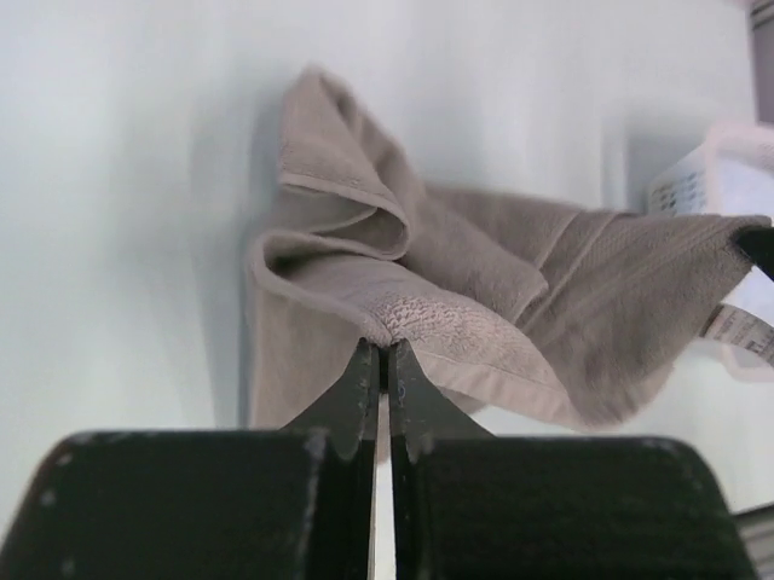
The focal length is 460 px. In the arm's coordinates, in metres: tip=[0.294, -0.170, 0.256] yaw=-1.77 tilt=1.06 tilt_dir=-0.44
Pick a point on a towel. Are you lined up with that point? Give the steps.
Towel: pixel (547, 311)
Where the gripper would land, going straight down: (277, 344)
Offset right in the picture: about 0.159 m
Offset up in the picture: about 0.022 m
Picture right, in the arm's axes = (cos(yaw), sin(yaw)) = (cos(-1.77), sin(-1.77)) = (-0.198, -0.980)
Picture up, in the arm's axes = (-sin(yaw), cos(yaw)) = (0.980, -0.198)
Move = offset right * picture right + offset up * picture up = 0.159 * (-0.198, -0.980) + 0.022 * (0.980, -0.198) = (-0.010, -0.160) m
Goal = tip + move = (0.294, -0.170) + (-0.010, -0.160) = (0.284, -0.330) m
Length of the move = sqrt((-0.010)^2 + (-0.160)^2) = 0.160 m
Lined up (within 0.02 m)? 0.160 >= 0.02, so no
